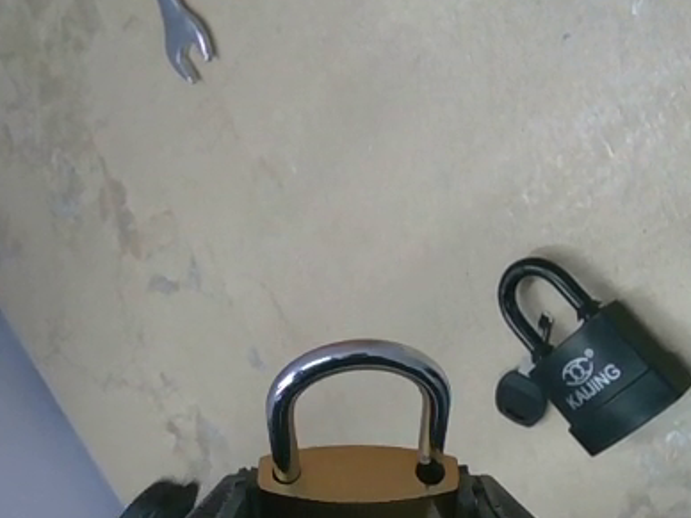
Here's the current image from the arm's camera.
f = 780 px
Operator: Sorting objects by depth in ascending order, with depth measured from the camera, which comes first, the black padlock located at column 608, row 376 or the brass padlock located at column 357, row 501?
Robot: the brass padlock
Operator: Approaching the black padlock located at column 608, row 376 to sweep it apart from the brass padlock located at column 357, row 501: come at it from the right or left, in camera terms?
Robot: left
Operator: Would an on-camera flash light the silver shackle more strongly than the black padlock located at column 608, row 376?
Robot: yes
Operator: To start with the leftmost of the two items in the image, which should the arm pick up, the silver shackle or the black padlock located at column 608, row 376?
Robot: the silver shackle
